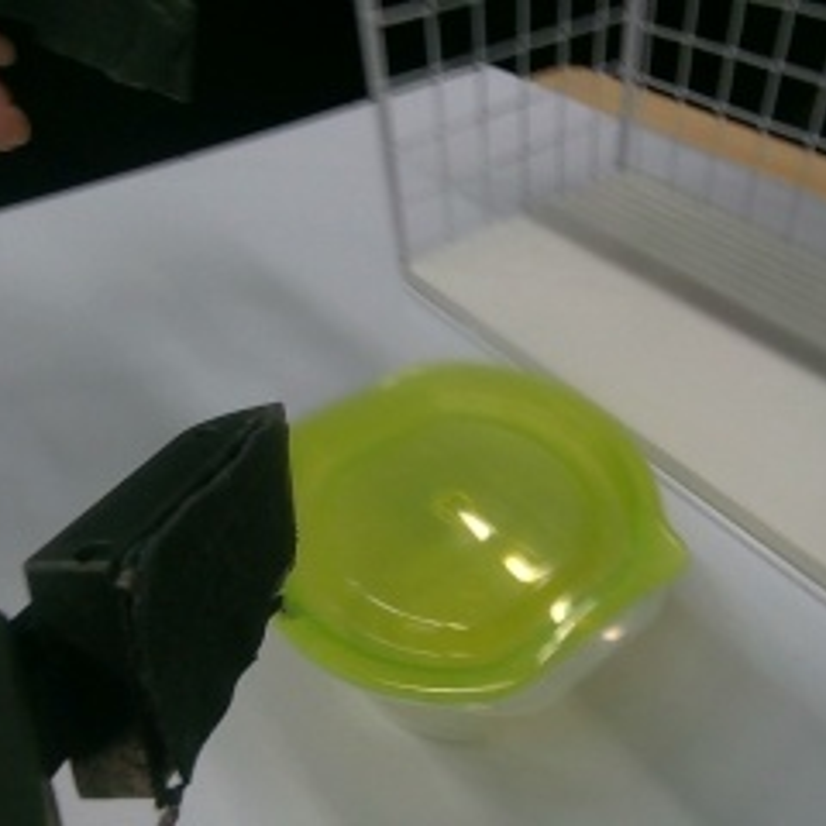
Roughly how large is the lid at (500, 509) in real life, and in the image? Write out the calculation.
Physical size ≈ 9.9 cm
Edge pixels: (278, 621), (632, 444)
Size in pixels = √((632 − 278)² + (621 − 444)²) = 396 px
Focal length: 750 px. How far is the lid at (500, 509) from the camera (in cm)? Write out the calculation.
Depth = focal length × physical size / size in pixels = 750 × 9.9 / 396 = 18.8 cm
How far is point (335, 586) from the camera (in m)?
0.178
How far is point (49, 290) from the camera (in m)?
0.368
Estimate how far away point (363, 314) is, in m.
0.354
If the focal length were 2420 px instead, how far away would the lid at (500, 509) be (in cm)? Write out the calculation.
Depth = focal length × physical size / size in pixels = 2420 × 9.9 / 396 = 60.5 cm
